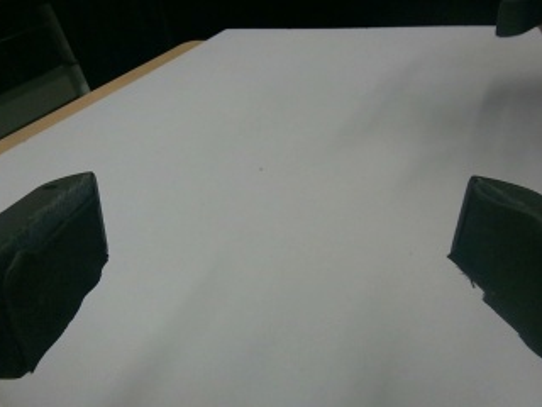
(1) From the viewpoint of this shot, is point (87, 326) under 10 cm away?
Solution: No
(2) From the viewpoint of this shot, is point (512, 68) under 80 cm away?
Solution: Yes
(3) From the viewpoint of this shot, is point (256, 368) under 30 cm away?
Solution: Yes
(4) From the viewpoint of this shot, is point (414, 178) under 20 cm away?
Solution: No
